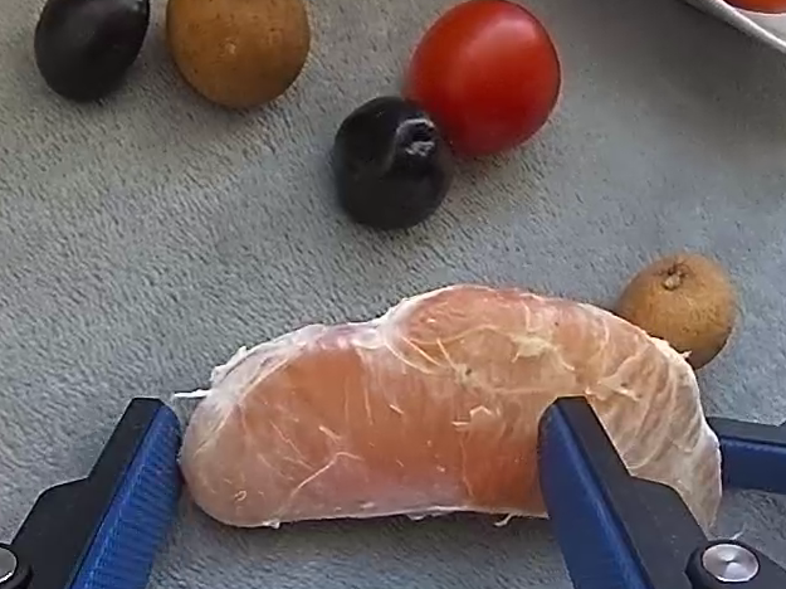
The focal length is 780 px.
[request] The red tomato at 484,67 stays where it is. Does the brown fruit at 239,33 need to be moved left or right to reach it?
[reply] right
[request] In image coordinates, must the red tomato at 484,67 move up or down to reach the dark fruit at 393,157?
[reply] down
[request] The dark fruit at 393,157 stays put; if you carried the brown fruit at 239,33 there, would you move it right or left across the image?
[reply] right
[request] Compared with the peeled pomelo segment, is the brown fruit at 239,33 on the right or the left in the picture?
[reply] left
